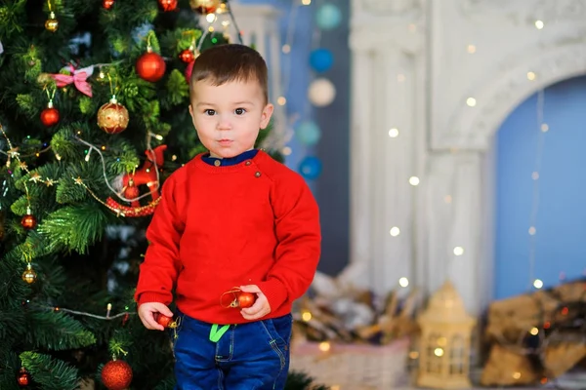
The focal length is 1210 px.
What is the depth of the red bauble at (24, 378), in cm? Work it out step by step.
Opposite edges: (23, 367), (23, 387)
Real size ~ 4.1 cm
Size in the image = 387 - 367 = 20 px
Distance = focal length * real size / size in the image = 1210 * 4.1 / 20 = 248.1 cm
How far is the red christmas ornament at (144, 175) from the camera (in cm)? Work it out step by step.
Opposite edges: (161, 144), (152, 198)
Real size ~ 11.5 cm
Size in the image = sqrt((161 - 152)**2 + (198 - 144)**2) = 55 px
Distance = focal length * real size / size in the image = 1210 * 11.5 / 55 = 253.0 cm
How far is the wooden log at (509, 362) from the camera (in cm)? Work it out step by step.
Opposite edges: (480, 376), (537, 376)
Real size ~ 17.4 cm
Size in the image = 537 - 480 = 57 px
Distance = focal length * real size / size in the image = 1210 * 17.4 / 57 = 369.4 cm
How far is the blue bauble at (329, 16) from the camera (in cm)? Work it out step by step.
Opposite edges: (328, 3), (328, 29)
Real size ~ 8.3 cm
Size in the image = 29 - 3 = 26 px
Distance = focal length * real size / size in the image = 1210 * 8.3 / 26 = 386.3 cm
